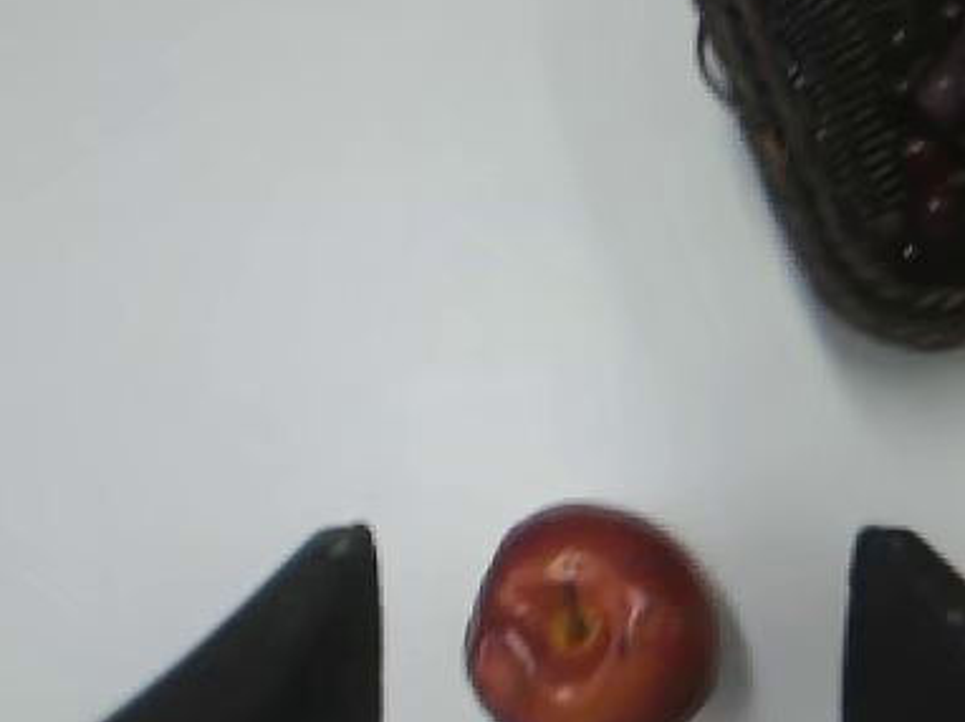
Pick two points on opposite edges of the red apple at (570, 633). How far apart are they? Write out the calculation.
True size ≈ 6.9 cm
Opposite edges: (468, 633), (716, 633)
Size in pixels = 716 − 468 = 248 px
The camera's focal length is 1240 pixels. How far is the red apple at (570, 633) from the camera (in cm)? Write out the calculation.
Distance = focal length × true size ÷ size in pixels = 1240 × 6.9 ÷ 248 = 34.5 cm
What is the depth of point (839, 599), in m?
0.390
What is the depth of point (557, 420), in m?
0.413
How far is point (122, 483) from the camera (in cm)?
42.5
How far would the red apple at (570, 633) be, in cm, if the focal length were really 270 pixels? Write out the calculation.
Distance = focal length × true size ÷ size in pixels = 270 × 6.9 ÷ 248 = 7.5 cm
